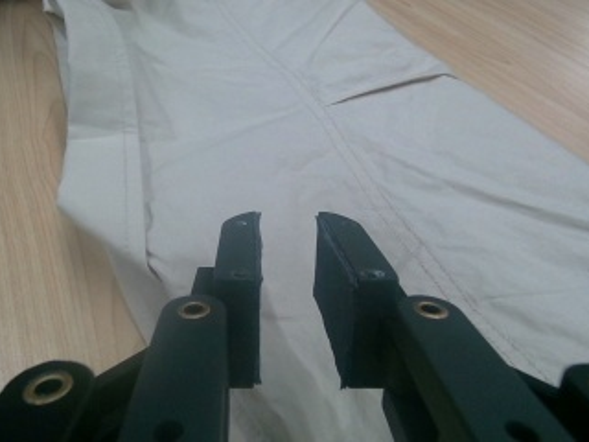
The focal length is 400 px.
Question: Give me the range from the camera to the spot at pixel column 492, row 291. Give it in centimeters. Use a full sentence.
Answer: The camera is separated from the spot at pixel column 492, row 291 by 16.0 centimeters.

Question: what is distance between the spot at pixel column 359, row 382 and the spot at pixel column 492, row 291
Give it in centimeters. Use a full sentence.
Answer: The distance of the spot at pixel column 359, row 382 from the spot at pixel column 492, row 291 is about 10.0 centimeters.

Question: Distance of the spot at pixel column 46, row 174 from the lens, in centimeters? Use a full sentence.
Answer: From the lens, the spot at pixel column 46, row 174 is about 18.0 centimeters away.

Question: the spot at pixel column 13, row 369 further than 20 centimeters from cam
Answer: no

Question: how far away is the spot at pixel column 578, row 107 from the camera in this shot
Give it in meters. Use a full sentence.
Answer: Along the camera's viewing axis, the spot at pixel column 578, row 107 is 0.261 meters out.

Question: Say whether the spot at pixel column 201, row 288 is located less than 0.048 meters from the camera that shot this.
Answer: no

